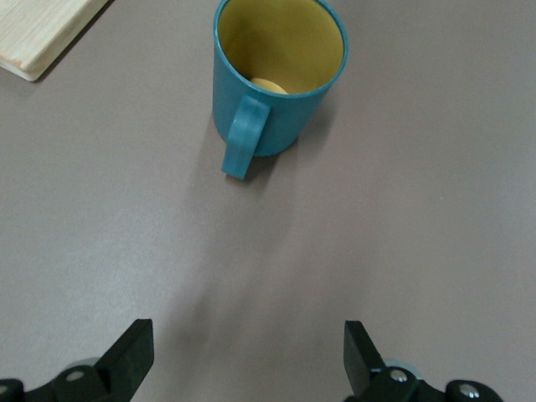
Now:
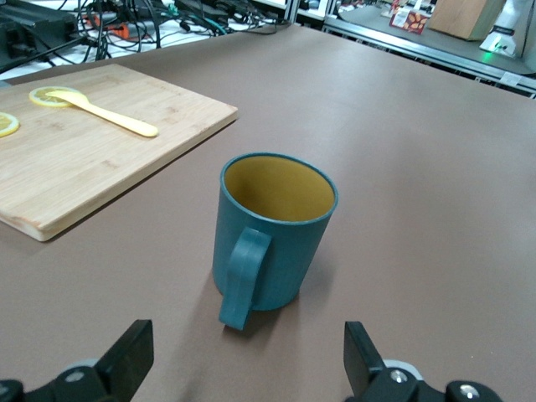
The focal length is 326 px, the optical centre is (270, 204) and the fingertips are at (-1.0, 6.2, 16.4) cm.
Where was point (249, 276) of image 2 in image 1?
[249, 146]
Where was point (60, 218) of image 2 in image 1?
[40, 54]
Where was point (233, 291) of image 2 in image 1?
[233, 156]
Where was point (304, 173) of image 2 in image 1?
[313, 11]
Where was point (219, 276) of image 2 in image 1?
[220, 126]
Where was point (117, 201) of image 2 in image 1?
[96, 24]
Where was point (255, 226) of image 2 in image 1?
[253, 95]
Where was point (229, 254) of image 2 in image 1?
[228, 124]
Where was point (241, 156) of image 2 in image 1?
out of view
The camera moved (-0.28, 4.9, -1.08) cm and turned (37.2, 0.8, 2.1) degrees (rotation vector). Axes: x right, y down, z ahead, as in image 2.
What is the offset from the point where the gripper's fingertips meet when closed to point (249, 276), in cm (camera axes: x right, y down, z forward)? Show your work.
Same point in image 1: (249, 146)
Lens distortion: small
With the camera's turn undone = (249, 146) rotated by (-37.2, -0.8, -2.1) degrees = (244, 372)
Disparity in y = 372 − 276 = 96 px
Pixels from centre = 372 − 204 = 168 px
Depth = (focal length × move down − pixels from centre × move ahead) ÷ disparity = (326 × 4.9 − 168 × (-1.08)) ÷ 96 = (1597.4 − (-181.44)) ÷ 96 = 1778.84 ÷ 96 = 18.5 cm
Right of the camera = (x − centre x) × depth ÷ focal length = (249 − 270) × 18.5 ÷ 326 = -1.2 cm
Down from the camera = (y − centre y) × depth ÷ focal length = (276 − 204) × 18.5 ÷ 326 = 4.1 cm
Offset = (right, down, depth) − fingertips = (-1.2, 4.1, 18.5) − (-1.0, 6.2, 16.4) = (-0.2, -2.1, 2.1) cm
Would closing now pinch that exact spot? no
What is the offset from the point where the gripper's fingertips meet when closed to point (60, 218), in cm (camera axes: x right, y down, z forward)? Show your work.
Same point in image 1: (40, 54)
Lens distortion: small
With the camera's turn undone = (40, 54) rotated by (-37.2, -0.8, -2.1) degrees = (47, 284)
Disparity in y = 284 − 218 = 66 px
Pixels from centre = 284 − 204 = 80 px
Depth = (focal length × move down − pixels from centre × move ahead) ÷ disparity = (326 × 4.9 − 80 × (-1.08)) ÷ 66 = (1597.4 − (-86.4)) ÷ 66 = 1683.8 ÷ 66 = 25.5 cm
Right of the camera ≈ -16.6 cm
Down from the camera ≈ 1.1 cm
Offset = (right, down, depth) − fingertips = (-16.6, 1.1, 25.5) − (-1.0, 6.2, 16.4) = (-15.6, -5.1, 9.1) cm
Would closing now pinch that exact spot? no
